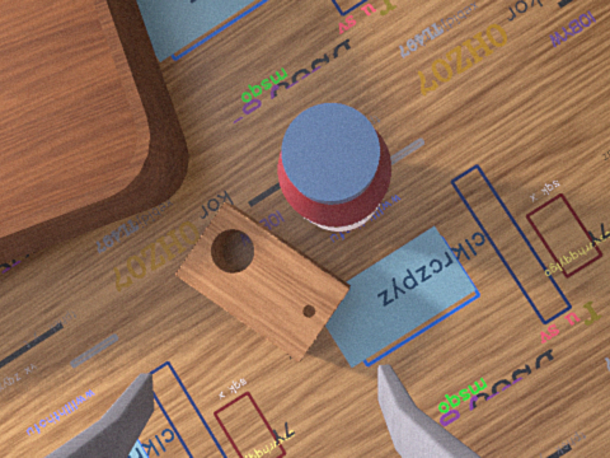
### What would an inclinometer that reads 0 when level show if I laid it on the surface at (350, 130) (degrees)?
0

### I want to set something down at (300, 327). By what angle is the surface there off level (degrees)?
0

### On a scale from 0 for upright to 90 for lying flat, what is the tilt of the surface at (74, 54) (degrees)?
90

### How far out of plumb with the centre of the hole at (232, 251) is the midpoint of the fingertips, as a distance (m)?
0.05

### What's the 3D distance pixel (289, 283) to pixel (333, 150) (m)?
0.10

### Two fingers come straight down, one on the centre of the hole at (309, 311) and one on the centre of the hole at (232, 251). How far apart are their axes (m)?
0.05

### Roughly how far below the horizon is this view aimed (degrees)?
84

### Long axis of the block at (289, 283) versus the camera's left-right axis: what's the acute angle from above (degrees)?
34

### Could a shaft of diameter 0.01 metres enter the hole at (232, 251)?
yes

